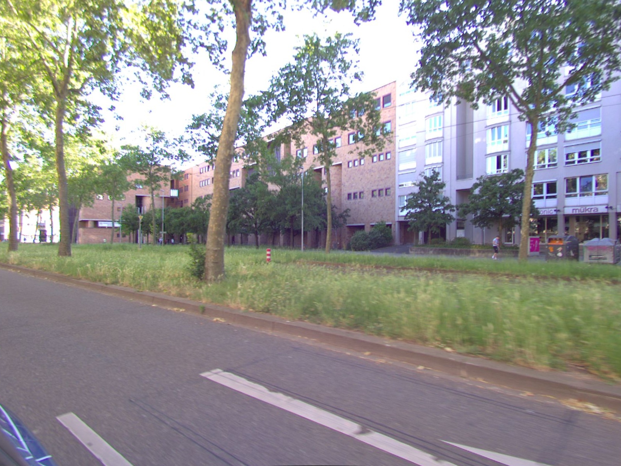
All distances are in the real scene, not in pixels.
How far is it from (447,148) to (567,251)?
2065 cm

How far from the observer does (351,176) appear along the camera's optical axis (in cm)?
5349

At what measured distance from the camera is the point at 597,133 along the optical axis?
3008cm

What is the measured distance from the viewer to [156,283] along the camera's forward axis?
10402 millimetres

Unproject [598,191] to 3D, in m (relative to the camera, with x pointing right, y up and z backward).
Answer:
(22.72, 3.16, -29.98)

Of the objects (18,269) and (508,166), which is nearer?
(18,269)

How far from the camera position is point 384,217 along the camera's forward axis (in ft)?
159

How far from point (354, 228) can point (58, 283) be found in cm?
4482

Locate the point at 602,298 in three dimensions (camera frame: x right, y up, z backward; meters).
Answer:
(4.37, -0.95, -5.69)

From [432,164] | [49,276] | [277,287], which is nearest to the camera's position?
[277,287]

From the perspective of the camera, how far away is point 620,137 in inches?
1134

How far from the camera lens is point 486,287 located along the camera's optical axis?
22.8 ft

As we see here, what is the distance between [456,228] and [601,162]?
13809 millimetres

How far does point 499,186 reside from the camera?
30.1m

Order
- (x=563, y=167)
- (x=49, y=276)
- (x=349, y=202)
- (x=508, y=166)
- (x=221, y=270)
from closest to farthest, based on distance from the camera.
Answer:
(x=221, y=270), (x=49, y=276), (x=563, y=167), (x=508, y=166), (x=349, y=202)

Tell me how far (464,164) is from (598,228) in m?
13.8

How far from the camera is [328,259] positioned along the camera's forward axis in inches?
783

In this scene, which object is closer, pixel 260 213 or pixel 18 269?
pixel 18 269

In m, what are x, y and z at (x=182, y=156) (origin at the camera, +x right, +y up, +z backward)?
(-12.60, 7.33, -38.51)

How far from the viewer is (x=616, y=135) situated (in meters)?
29.0

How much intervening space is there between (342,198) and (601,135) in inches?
1230

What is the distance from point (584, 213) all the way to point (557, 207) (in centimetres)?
204

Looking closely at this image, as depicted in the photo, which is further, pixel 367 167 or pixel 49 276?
pixel 367 167
